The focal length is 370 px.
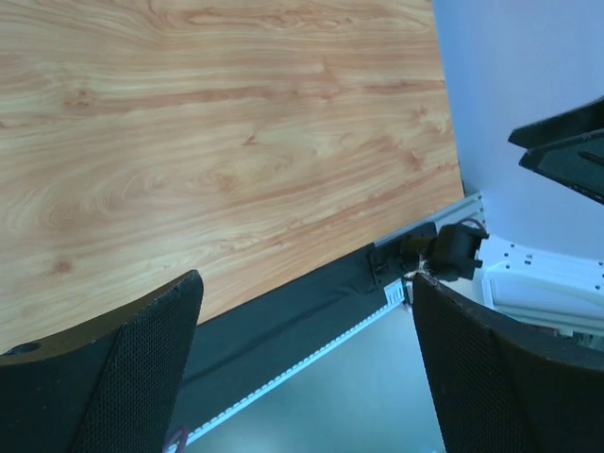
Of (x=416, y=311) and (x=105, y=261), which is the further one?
(x=105, y=261)

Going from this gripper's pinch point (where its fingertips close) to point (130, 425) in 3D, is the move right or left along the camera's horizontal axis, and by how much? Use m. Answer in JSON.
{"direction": "left", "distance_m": 0.042}

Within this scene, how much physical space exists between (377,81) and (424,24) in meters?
0.205

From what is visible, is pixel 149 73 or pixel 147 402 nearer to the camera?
pixel 147 402

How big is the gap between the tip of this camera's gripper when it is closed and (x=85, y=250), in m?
0.318

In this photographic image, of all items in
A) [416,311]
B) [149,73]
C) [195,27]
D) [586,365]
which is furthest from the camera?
[195,27]

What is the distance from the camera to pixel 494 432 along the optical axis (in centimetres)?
8.2

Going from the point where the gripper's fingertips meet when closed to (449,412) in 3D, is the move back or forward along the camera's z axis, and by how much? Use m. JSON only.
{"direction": "back", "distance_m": 0.043}

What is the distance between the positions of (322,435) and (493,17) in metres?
0.838

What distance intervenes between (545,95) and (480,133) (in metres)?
0.143

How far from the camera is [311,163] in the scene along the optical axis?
1.826ft

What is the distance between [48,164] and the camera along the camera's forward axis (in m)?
0.353

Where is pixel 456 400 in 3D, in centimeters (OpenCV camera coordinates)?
(4.2, 4.8, 10.3)

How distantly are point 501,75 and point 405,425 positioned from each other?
720 mm

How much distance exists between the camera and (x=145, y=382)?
0.316 ft

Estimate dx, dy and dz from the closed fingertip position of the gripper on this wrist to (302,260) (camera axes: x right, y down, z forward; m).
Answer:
(-0.008, 0.026, 0.396)

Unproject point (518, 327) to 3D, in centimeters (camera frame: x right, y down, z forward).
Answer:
(5.4, 2.5, 9.4)

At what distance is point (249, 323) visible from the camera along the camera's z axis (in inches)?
19.18

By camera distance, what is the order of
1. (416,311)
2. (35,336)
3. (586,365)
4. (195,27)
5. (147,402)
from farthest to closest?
1. (195,27)
2. (35,336)
3. (416,311)
4. (147,402)
5. (586,365)

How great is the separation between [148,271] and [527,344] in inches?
15.84

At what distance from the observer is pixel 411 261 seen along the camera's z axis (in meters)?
0.649

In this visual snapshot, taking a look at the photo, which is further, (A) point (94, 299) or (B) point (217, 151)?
(B) point (217, 151)

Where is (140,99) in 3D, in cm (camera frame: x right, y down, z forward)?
(-18.7, -14.4, 40.5)

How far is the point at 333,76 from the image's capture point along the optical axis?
583 mm

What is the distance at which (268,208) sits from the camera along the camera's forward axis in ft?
1.670

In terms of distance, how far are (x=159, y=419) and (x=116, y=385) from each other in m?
0.032

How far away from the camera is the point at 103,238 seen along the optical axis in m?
0.383
